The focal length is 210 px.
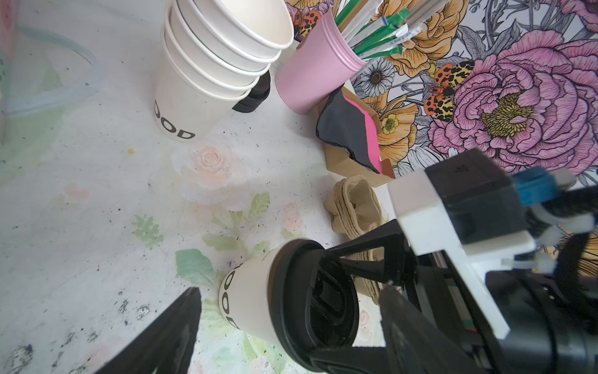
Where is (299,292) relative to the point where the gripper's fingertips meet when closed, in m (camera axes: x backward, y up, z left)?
(-0.063, -0.028, -0.005)

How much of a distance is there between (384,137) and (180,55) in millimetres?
732

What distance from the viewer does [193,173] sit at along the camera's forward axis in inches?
10.49

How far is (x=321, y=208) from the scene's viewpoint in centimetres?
40.6

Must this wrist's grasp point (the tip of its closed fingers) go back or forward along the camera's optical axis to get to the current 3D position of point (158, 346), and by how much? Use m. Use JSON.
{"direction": "back", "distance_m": 0.028}

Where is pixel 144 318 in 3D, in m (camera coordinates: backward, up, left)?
(-0.193, -0.118, 0.137)

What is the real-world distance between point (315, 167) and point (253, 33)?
0.301m

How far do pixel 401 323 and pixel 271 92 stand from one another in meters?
0.419

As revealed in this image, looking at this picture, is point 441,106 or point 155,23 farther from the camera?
point 441,106

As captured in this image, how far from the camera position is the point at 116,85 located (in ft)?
0.802

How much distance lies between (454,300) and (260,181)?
10.28 inches

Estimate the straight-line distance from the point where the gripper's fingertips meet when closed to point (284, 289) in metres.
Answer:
0.074

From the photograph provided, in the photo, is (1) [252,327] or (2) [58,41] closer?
(1) [252,327]

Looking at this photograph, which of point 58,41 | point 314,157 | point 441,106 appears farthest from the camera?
point 441,106

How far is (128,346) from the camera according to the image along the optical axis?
64mm

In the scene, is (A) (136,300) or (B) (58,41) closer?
(A) (136,300)

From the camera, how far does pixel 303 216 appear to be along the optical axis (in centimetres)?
36.7

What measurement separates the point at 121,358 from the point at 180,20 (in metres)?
0.191

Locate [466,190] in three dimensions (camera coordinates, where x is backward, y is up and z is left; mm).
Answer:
(-94, -4, -78)

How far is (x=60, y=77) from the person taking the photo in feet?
0.699

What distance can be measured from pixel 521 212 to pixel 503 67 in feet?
2.293

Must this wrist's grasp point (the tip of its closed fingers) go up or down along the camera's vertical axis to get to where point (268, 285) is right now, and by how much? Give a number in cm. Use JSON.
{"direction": "down", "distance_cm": 2.8}

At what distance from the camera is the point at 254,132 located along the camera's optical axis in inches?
14.06

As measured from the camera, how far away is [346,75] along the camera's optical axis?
38.3cm

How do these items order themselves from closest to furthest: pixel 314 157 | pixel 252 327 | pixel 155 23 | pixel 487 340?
pixel 487 340
pixel 252 327
pixel 155 23
pixel 314 157

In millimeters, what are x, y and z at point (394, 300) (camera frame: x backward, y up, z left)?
(-85, -45, -41)

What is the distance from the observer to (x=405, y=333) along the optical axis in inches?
3.03
